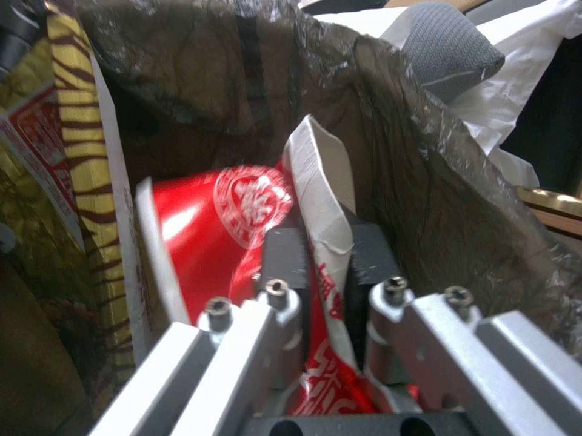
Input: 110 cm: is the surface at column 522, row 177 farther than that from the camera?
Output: no
